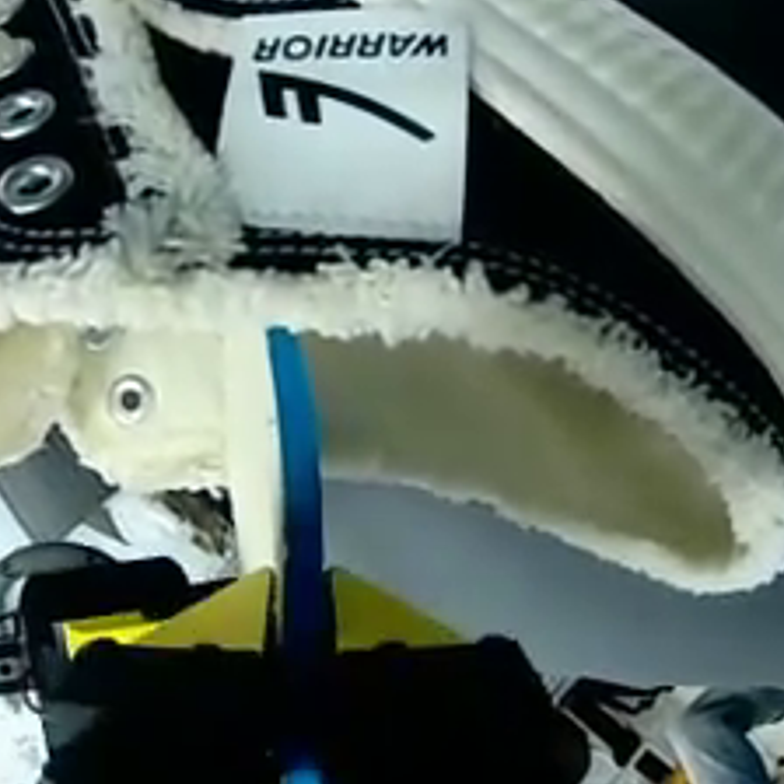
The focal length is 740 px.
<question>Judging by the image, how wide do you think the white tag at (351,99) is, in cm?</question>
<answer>3.4 centimeters.</answer>
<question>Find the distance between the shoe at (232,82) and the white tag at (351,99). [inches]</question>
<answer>0.7 inches.</answer>
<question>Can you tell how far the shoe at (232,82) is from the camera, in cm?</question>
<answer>10.7 centimeters.</answer>
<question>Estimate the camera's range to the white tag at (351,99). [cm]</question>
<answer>10.1 centimeters.</answer>
